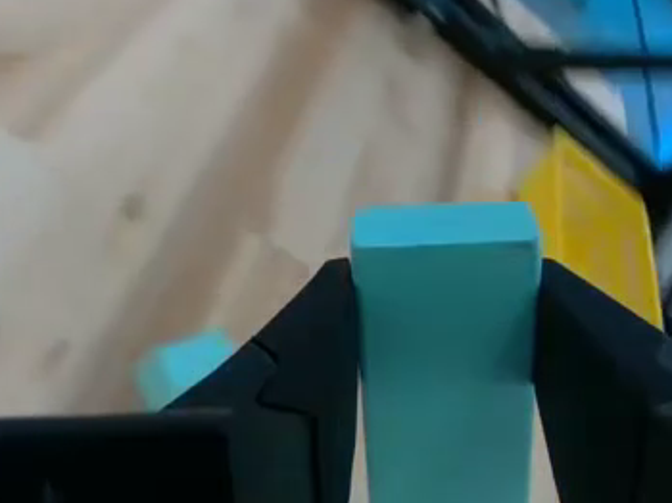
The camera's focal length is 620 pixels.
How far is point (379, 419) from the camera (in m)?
0.101
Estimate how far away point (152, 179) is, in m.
0.314
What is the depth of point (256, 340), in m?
0.076
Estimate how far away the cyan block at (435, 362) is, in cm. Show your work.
True size ≈ 2.6 cm
Edge pixels: (363, 362), (530, 362)
Size in the image = 530 - 363 = 167 px
Depth = focal length × true size / size in the image = 620 × 2.6 / 167 = 9.7 cm
